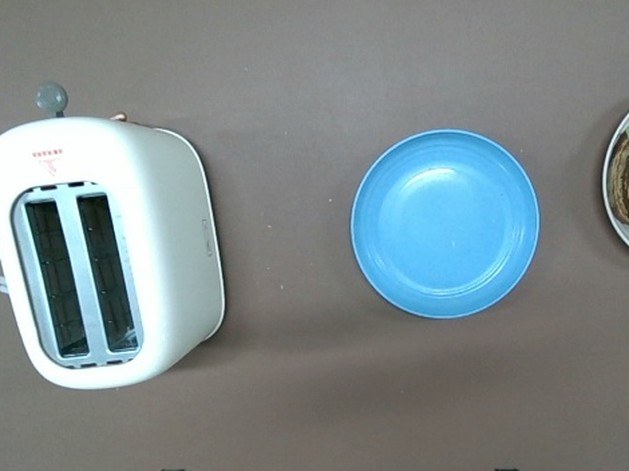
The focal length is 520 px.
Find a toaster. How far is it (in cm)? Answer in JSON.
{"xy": [98, 201], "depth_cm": 42.5}
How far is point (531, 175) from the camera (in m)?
0.562
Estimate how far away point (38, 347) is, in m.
0.427
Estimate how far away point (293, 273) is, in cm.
57.9
